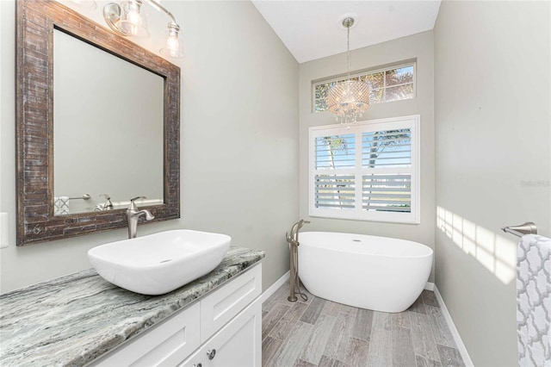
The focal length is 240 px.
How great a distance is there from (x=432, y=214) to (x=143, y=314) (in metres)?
2.95

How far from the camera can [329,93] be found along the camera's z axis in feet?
8.03

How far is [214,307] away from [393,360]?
143cm

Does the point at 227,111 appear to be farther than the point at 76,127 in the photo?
Yes

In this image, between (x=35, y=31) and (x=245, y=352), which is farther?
(x=245, y=352)

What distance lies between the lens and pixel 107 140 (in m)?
1.17

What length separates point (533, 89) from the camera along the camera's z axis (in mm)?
924

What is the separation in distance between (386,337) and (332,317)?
46 cm

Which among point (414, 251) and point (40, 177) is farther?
point (414, 251)

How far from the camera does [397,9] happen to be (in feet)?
7.69

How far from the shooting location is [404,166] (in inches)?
111

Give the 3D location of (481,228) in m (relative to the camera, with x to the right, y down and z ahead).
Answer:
(1.22, 0.27, 1.39)

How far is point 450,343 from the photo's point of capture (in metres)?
1.80

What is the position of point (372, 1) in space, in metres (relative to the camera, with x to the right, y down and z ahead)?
(0.92, -1.72, 2.23)

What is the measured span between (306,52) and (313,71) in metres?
0.29

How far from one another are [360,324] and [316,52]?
3151 millimetres

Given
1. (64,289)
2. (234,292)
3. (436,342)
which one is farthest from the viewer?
(436,342)

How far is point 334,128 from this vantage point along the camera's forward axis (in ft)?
10.4

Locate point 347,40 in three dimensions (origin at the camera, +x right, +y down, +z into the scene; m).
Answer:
(0.86, -1.72, 2.82)

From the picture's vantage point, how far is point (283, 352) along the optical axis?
5.65ft

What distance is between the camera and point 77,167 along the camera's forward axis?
3.42 feet

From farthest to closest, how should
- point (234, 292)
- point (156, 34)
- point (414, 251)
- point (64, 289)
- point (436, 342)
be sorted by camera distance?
point (414, 251)
point (436, 342)
point (156, 34)
point (234, 292)
point (64, 289)

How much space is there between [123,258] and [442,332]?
239 centimetres
